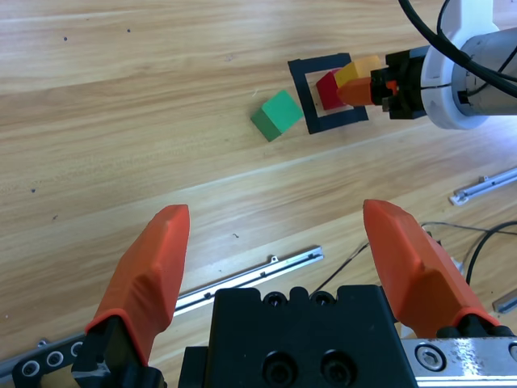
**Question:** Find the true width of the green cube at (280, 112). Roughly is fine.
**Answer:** 0.05 meters

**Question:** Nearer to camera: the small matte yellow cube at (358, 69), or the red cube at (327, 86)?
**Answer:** The small matte yellow cube

